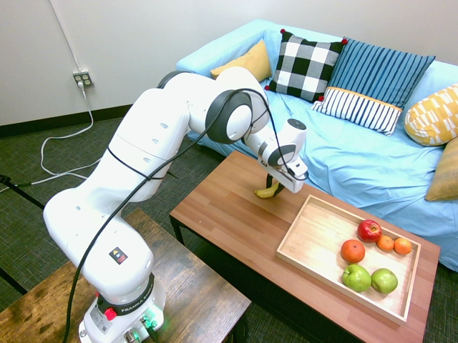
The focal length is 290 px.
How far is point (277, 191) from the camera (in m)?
1.134
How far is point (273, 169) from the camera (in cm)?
109.0
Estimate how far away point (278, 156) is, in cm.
88.8
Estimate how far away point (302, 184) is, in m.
1.042
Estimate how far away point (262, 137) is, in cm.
91.6
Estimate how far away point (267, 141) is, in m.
0.904
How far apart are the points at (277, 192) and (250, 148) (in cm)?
27.0
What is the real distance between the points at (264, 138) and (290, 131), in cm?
8.6
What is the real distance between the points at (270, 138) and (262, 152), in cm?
4.9
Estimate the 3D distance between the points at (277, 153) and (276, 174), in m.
0.214
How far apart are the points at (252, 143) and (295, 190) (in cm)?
25.3
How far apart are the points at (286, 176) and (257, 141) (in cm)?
21.0
